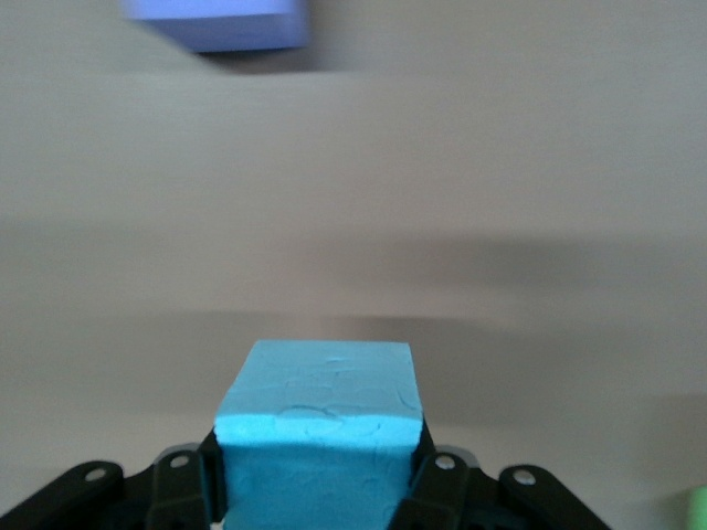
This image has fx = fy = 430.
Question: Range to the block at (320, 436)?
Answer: Somewhere near 0.115 m.

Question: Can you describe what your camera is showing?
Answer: Black gripper fingers hold a light blue block above a plain greyish surface, with a purple block farther away and a bit of something green at the lower right edge.

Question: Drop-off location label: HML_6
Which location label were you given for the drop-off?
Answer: HML_6

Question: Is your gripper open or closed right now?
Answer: Closed around a block

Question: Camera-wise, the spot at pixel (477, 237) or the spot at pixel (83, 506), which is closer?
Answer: The spot at pixel (83, 506) is in front.

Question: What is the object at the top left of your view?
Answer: It is a purple block, partly cut off by the top edge of the picture.

